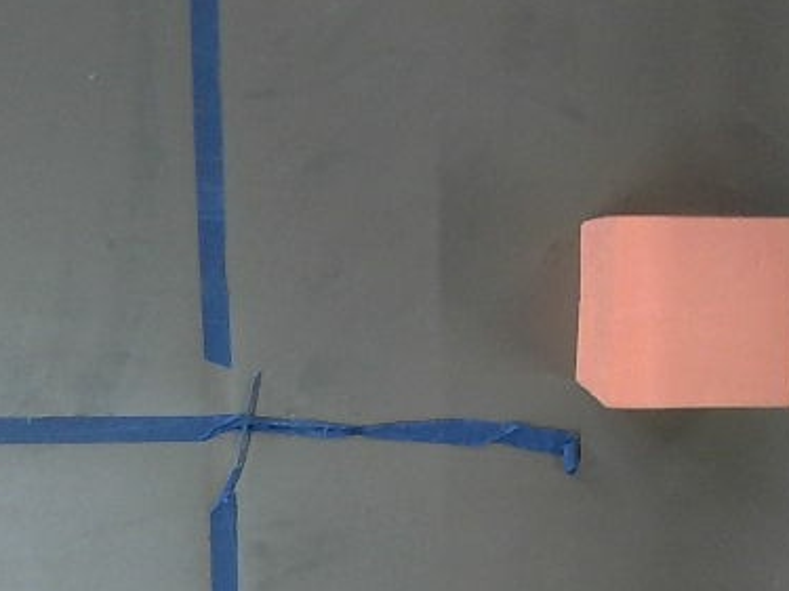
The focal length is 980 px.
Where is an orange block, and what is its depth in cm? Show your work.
Pixel: (689, 299)
Edge pixels: (690, 217), (690, 406)
Apparent size = 406 - 217 = 189 px
Physical size ≈ 5.9 cm
Distance from the camera = focal length · physical size / apparent size = 980 · 5.9 / 189 = 30.6 cm
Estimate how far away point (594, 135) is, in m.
0.354
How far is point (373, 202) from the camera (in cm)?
35.4
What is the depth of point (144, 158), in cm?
34.7
